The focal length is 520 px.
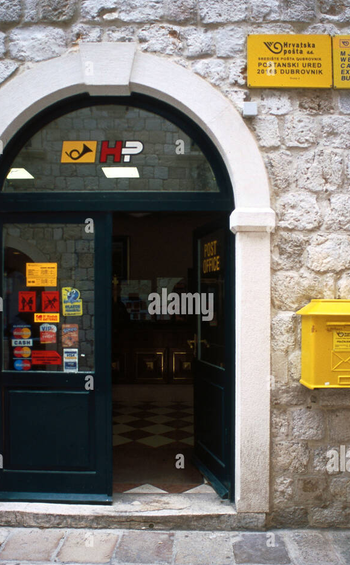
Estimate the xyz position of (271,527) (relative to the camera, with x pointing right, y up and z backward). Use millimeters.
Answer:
(684, -1728, -3502)

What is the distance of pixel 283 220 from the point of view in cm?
367

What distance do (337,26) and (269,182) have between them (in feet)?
3.90

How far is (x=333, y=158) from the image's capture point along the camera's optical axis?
3.71 meters

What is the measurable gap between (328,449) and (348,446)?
14 centimetres

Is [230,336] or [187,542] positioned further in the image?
[230,336]

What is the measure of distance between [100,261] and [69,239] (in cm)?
28

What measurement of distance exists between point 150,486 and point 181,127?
2.84 metres

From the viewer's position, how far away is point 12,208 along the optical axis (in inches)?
154

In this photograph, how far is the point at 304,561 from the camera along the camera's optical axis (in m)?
3.05

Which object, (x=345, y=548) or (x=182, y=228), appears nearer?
(x=345, y=548)

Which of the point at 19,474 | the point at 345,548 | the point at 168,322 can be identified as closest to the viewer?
the point at 345,548

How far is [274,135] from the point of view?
12.2 ft

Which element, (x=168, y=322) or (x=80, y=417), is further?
(x=168, y=322)

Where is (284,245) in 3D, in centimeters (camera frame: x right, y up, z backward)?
(77, 26, -367)

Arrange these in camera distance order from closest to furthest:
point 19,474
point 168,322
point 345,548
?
point 345,548 < point 19,474 < point 168,322

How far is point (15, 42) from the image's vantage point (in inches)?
151

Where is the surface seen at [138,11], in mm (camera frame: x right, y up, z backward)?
(-256, 1878, -3819)

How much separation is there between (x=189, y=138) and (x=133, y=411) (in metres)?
4.41

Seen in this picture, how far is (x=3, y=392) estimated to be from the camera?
12.7 ft

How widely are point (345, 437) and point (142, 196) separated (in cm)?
226

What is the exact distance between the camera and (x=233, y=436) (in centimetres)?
385

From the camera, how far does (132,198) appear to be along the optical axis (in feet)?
12.7
